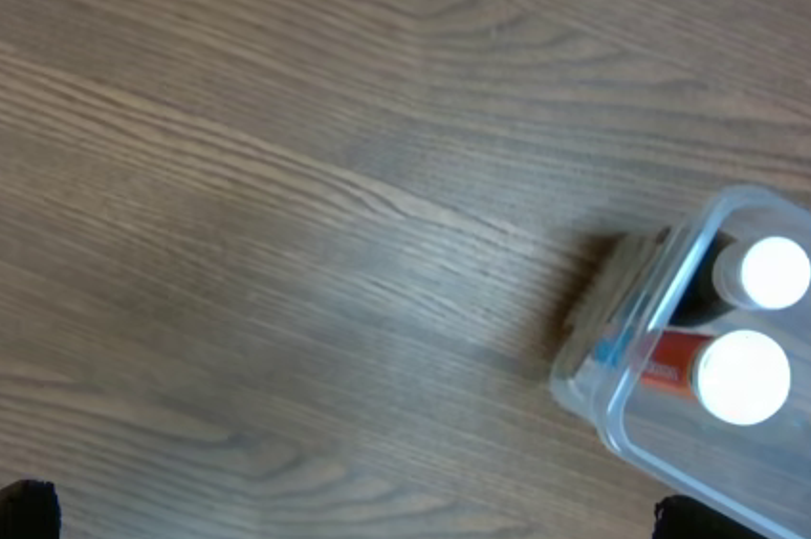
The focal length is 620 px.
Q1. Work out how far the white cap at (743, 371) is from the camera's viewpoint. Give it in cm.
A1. Somewhere near 22.3 cm.

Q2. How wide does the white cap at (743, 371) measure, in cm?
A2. My estimate is 3.4 cm.

